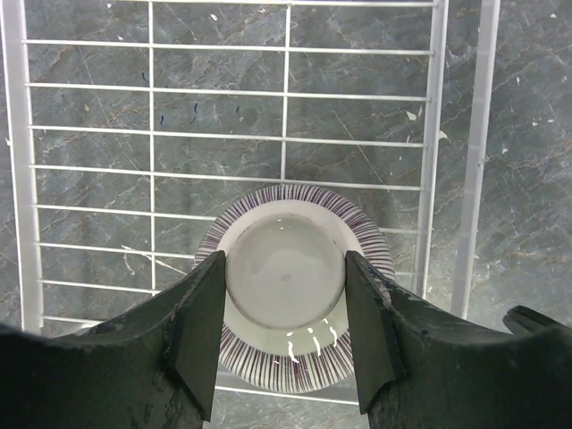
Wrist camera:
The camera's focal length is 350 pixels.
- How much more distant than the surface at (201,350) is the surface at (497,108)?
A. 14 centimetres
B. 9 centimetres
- A.
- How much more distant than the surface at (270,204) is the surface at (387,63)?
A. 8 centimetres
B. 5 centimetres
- A.
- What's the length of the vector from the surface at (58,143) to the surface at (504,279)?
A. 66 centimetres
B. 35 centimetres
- B.
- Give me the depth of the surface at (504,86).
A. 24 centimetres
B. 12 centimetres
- A.
